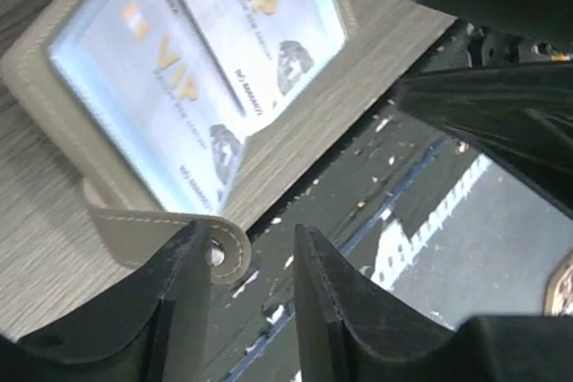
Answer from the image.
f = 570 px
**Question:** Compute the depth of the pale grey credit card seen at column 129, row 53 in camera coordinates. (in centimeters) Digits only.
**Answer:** 18.9

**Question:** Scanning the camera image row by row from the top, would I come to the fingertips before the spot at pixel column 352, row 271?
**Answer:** yes

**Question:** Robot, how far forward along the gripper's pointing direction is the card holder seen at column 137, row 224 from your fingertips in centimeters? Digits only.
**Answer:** 1.5

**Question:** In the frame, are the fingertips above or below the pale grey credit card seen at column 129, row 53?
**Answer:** below

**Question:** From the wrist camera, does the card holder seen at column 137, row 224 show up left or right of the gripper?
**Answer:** left

